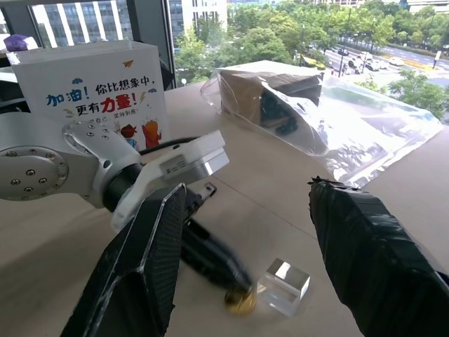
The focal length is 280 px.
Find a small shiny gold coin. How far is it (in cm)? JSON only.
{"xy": [240, 303], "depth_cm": 20.3}
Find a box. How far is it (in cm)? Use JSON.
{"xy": [106, 83], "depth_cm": 33.4}
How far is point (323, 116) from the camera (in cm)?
41.1
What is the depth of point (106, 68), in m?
0.329
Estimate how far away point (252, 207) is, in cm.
30.2
